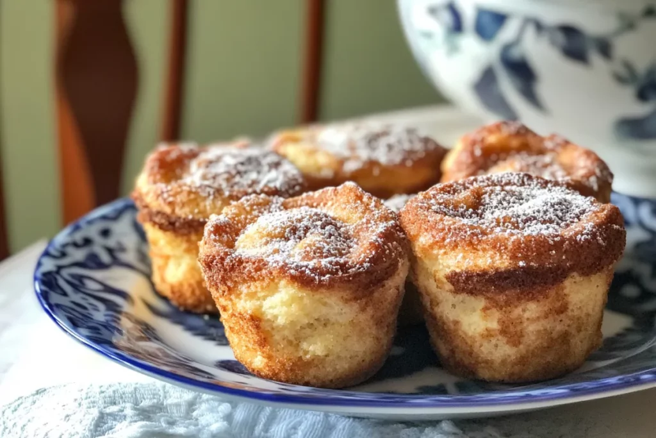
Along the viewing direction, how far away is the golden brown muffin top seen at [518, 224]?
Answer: roughly 15.0 in
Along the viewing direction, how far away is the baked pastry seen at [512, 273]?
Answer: roughly 14.4 in
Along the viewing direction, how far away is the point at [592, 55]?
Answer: roughly 18.6 in
